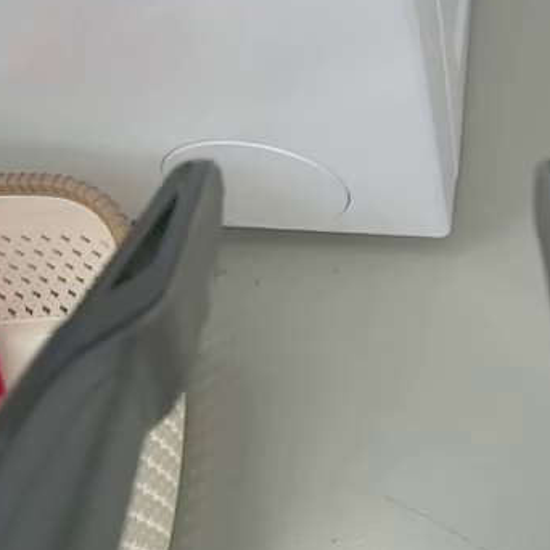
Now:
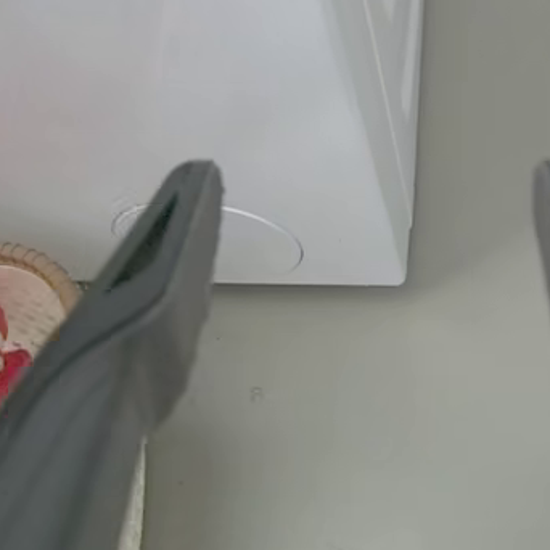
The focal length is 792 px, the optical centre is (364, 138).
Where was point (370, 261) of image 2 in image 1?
[416, 211]
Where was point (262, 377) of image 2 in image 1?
[301, 323]
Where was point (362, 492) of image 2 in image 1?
[398, 440]
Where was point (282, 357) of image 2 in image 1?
[321, 305]
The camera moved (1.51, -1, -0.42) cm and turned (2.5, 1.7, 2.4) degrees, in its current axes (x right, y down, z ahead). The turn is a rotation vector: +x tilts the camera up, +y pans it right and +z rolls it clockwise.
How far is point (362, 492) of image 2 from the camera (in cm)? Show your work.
In image 1: (398, 440)
Lens distortion: small
With the camera's turn undone = (398, 440) rotated by (-2.5, -1.7, -2.4) degrees = (388, 479)
Shift in x = 388 - 362 = 26 px
Pixels from centre = 388 - 364 = 24 px
Depth = (focal length * move right - pixels from centre * move ahead) / shift = (792 * 1.51 - 24 * (-0.42)) / 26 = (1195.92 - (-10.08)) / 26 = 1206 / 26 = 46.4 cm
